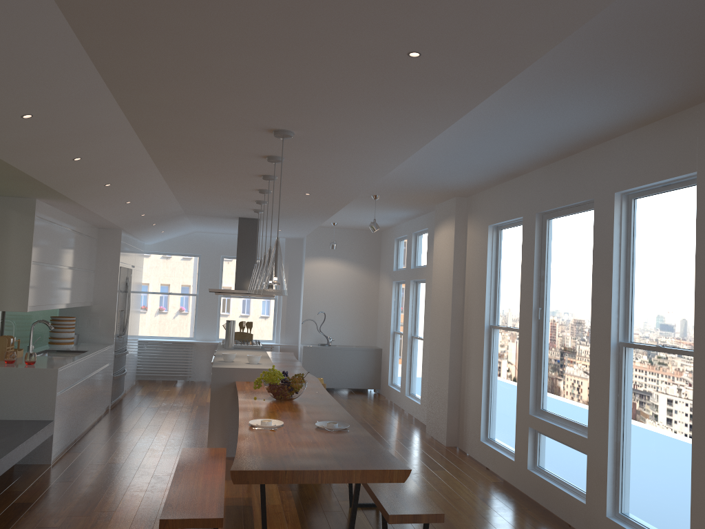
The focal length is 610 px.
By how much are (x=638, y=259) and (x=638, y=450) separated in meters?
1.21

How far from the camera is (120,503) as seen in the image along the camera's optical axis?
4.36 meters

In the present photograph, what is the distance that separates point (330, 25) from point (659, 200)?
8.56 feet

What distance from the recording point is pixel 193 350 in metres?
10.3

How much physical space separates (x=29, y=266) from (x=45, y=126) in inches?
93.1

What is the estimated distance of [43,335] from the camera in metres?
7.05

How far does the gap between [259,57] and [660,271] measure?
2.75 metres

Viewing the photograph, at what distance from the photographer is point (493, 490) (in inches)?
200

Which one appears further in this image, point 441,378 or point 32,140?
point 441,378

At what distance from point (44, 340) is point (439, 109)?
5924 millimetres

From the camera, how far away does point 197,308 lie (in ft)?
34.5

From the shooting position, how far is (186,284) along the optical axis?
416 inches

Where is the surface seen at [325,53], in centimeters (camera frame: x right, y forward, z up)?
(-11, 247, 85)

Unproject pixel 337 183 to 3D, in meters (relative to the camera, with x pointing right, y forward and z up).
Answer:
(-0.13, 5.29, 0.70)

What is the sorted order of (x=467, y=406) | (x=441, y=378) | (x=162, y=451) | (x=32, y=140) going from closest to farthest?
(x=32, y=140), (x=162, y=451), (x=467, y=406), (x=441, y=378)

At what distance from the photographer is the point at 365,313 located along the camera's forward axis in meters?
10.4

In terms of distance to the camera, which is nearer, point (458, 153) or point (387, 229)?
point (458, 153)

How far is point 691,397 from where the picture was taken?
3.41 metres

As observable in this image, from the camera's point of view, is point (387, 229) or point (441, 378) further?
point (387, 229)

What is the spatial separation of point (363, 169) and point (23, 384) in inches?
135

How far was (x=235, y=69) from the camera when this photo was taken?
8.84 ft

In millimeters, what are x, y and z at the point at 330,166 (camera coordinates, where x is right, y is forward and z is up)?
(-164, 4606, 740)

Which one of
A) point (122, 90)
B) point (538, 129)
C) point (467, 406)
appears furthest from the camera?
point (467, 406)
